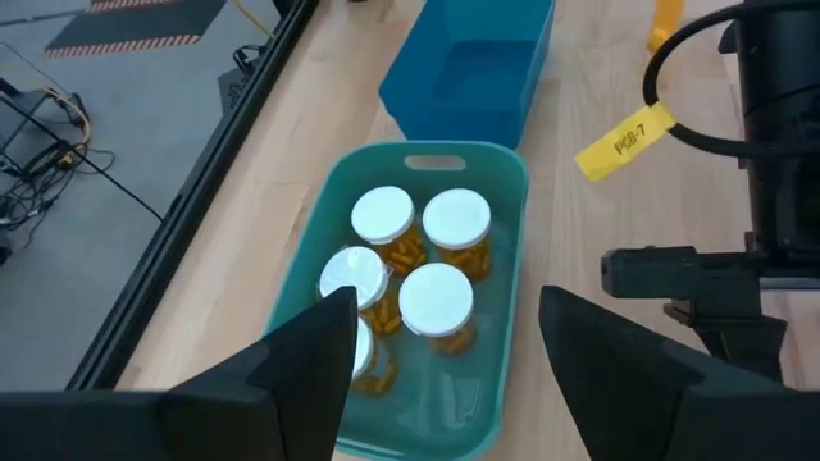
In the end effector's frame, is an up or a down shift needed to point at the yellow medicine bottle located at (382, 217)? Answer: down
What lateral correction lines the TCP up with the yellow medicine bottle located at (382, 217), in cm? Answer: left by 3.2
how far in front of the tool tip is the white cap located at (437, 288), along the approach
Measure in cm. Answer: 12.6
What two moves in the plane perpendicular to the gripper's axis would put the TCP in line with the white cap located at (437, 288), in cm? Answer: right by 0.4 / down by 6.0
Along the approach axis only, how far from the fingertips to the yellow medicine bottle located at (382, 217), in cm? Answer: 17.8
